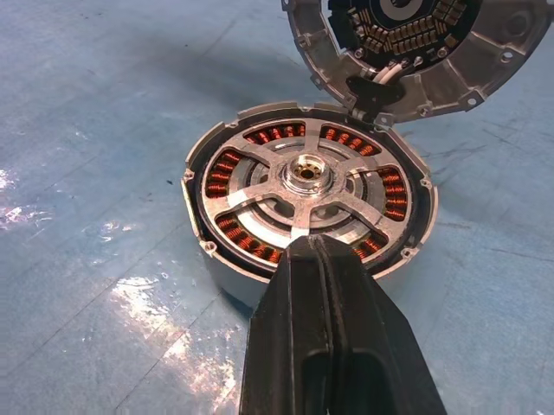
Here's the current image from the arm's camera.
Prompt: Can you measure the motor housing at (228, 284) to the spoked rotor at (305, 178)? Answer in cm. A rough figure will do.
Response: Close to 5 cm.

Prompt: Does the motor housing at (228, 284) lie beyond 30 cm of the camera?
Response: no

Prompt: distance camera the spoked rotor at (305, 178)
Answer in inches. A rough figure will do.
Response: Around 5 in.

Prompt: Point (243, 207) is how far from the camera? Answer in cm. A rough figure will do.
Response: Approximately 13 cm.

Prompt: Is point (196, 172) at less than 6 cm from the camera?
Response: no

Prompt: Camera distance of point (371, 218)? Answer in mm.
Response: Estimated at 123 mm.

